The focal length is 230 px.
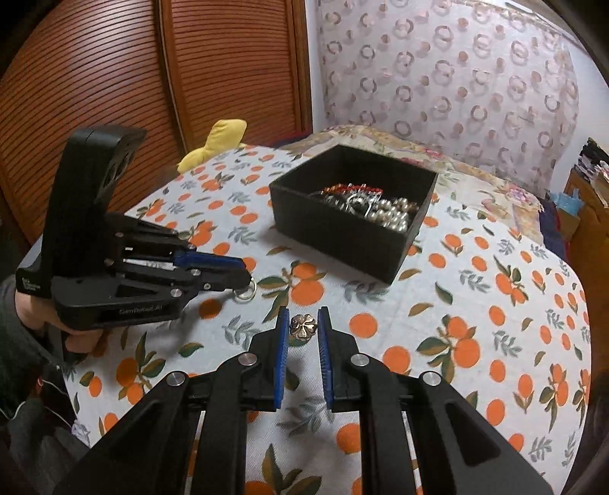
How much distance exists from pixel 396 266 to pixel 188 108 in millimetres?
897

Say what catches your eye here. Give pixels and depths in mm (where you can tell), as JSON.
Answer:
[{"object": "flower brooch", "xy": [303, 328], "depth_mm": 126}, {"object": "ring", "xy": [244, 293]}]

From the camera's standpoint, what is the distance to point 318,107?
195.3 centimetres

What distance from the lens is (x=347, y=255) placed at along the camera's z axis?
19.9 cm

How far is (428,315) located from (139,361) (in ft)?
0.79

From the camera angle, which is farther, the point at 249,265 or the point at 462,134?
the point at 462,134

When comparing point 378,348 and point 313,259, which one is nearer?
point 378,348

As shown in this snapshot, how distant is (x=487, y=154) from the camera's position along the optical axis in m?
1.33

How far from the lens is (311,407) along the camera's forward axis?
127 mm

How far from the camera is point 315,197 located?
0.25 m

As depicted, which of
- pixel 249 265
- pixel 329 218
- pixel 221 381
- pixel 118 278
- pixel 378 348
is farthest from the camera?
pixel 249 265

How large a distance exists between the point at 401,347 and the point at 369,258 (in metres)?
0.07

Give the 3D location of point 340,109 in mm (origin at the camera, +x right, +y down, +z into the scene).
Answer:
(361, -1406, 1900)

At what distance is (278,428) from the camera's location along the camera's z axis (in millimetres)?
118

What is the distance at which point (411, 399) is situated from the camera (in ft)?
0.20

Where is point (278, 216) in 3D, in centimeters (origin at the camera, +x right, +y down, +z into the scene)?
(-2.4, -3.9, 22.6)

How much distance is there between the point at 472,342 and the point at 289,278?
16.6cm

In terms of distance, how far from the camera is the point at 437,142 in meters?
1.58
